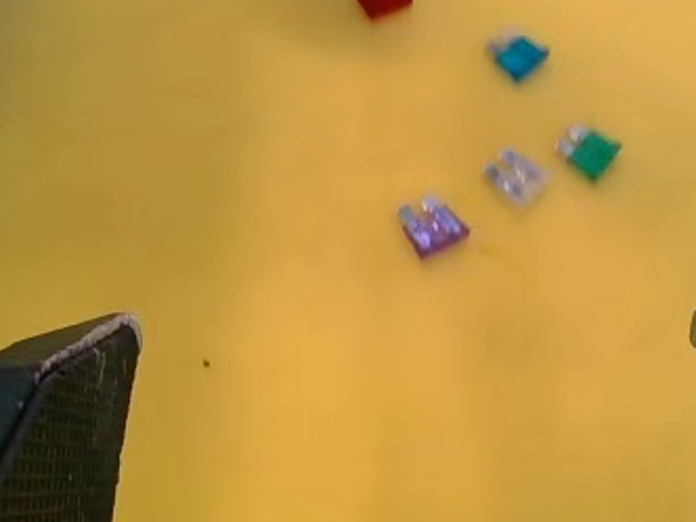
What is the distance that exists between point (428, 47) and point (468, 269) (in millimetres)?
87

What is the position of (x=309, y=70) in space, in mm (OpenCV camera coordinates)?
(-13, -63, 275)

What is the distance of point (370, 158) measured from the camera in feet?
0.869

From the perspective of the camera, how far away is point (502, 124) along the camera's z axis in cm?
28.3

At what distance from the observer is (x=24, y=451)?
6.8 cm

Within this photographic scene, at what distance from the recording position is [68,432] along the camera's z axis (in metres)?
0.079

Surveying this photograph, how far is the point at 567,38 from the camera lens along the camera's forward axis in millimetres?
310

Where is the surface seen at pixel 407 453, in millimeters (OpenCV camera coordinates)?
(16, 52, 223)

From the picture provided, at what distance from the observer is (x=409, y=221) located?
0.839 feet

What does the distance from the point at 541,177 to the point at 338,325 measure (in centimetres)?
9.2

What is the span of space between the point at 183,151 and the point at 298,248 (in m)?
0.046

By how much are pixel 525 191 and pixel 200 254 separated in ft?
0.356

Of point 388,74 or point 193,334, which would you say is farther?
point 388,74

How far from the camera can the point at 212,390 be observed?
219 millimetres

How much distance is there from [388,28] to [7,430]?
9.75 inches

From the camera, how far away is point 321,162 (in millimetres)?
260

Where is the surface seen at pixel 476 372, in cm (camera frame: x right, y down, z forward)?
(3.7, 3.2, 23.9)

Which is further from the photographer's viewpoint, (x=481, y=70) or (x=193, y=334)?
(x=481, y=70)

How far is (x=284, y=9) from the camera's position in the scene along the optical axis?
0.285 metres

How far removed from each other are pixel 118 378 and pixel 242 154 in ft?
0.540
